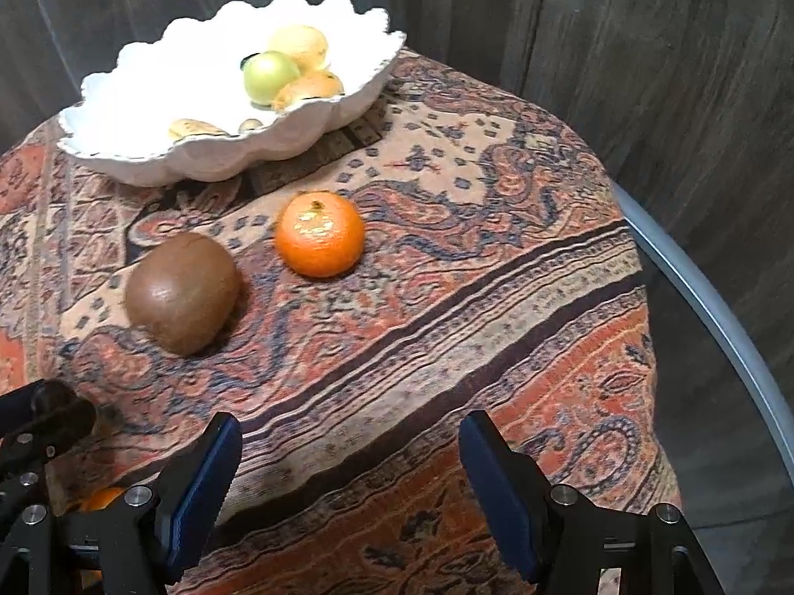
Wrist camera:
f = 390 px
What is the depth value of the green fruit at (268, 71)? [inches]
It's 10.3 inches away.
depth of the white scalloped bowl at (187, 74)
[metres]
I'd say 0.322 metres.
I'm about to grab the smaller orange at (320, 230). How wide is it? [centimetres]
I'd estimate 4.5 centimetres.
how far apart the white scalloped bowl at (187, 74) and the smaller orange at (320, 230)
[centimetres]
Close to 29.0 centimetres.
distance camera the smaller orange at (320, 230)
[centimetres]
Roughly 18.7 centimetres.
